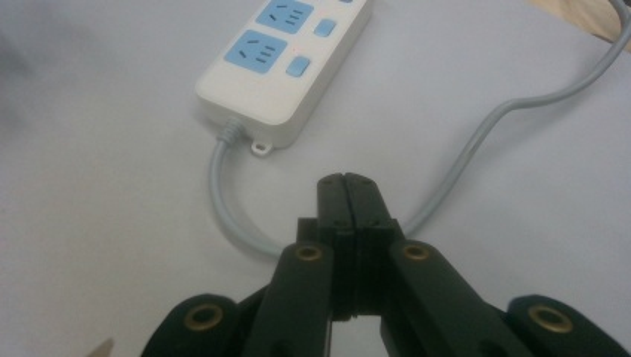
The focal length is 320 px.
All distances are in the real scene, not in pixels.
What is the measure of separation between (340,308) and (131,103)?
0.229m

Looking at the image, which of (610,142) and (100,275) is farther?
(610,142)

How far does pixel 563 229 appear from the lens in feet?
0.649

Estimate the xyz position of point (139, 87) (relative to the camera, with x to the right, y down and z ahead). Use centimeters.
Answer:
(-13.3, -7.1, 24.5)

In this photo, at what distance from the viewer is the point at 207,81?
209 mm

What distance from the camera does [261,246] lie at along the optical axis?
0.602 ft

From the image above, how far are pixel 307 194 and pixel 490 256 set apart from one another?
0.116 m

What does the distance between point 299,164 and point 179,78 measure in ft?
0.397

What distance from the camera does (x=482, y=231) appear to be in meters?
0.197

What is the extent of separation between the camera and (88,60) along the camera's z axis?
25.7 centimetres

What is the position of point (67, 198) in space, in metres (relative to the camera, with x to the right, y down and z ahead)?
(-0.158, 0.012, 0.205)

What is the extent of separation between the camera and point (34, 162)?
21.6 cm

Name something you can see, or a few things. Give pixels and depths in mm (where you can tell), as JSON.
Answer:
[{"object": "strip", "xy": [287, 67], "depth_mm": 216}, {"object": "cable", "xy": [218, 201]}]

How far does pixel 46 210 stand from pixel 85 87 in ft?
0.329

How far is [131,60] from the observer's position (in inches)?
10.08

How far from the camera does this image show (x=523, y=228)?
0.198 meters

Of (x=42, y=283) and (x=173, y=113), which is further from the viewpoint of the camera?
(x=173, y=113)

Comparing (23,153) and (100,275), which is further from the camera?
(23,153)
